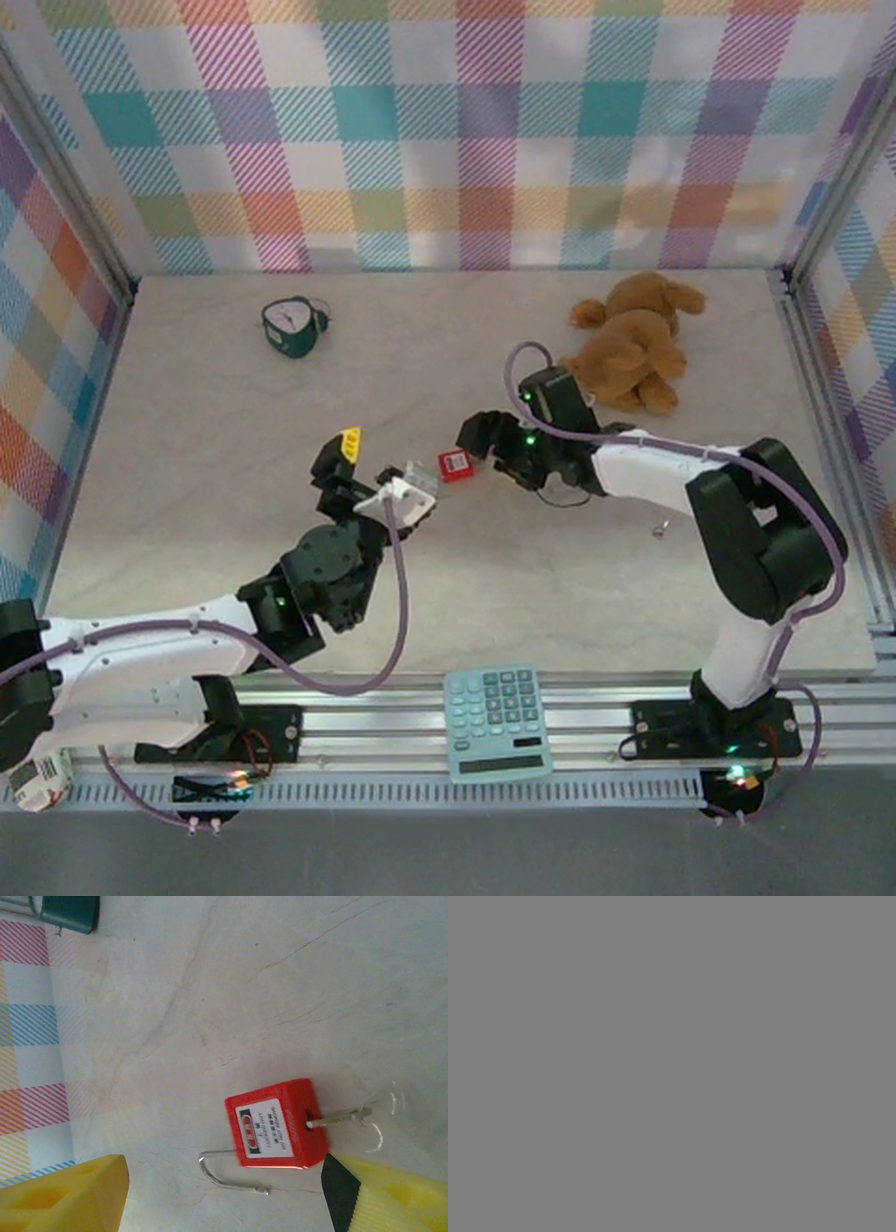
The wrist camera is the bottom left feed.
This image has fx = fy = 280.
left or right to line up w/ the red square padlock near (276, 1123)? right
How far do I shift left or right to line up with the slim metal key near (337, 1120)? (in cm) right 5.2 centimeters
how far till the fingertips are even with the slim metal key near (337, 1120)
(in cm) around 3.4 centimeters
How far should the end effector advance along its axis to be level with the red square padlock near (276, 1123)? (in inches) around 1.4 inches
